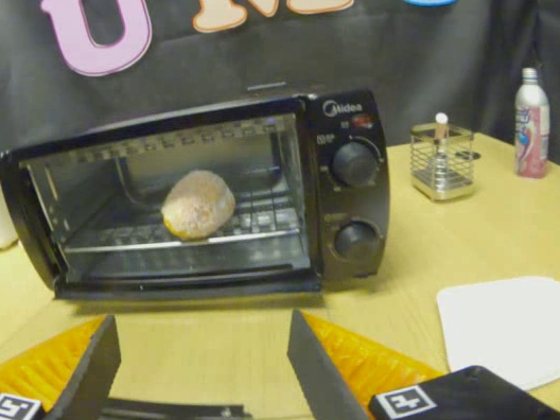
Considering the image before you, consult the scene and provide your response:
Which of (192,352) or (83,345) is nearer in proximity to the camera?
(83,345)

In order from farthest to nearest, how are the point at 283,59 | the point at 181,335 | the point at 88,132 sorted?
the point at 283,59 → the point at 181,335 → the point at 88,132

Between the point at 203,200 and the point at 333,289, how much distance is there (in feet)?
0.517

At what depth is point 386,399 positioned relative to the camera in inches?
3.03

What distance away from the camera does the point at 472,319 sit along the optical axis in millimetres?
255

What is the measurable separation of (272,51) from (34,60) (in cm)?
60.5

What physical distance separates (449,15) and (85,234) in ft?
2.910

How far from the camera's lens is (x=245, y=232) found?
0.332 m

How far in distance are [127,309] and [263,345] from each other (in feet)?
0.482

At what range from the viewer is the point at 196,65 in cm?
67.4

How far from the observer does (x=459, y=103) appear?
2.391 feet

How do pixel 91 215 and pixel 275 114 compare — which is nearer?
pixel 275 114

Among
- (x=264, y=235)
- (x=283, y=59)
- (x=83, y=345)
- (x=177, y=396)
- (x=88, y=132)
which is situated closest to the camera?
(x=83, y=345)

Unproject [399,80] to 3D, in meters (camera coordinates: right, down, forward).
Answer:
(0.283, -0.322, 0.703)

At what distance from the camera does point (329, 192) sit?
0.272 m

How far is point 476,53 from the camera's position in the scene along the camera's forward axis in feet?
2.194

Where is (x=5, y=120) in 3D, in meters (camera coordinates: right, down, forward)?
(-0.739, -0.276, 0.703)

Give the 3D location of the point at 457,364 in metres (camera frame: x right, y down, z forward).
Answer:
(0.142, 0.134, 0.214)

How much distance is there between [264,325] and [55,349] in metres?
0.211

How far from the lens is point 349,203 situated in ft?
0.911

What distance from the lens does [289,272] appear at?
314 mm

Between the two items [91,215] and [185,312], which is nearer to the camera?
[185,312]

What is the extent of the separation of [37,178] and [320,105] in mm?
267
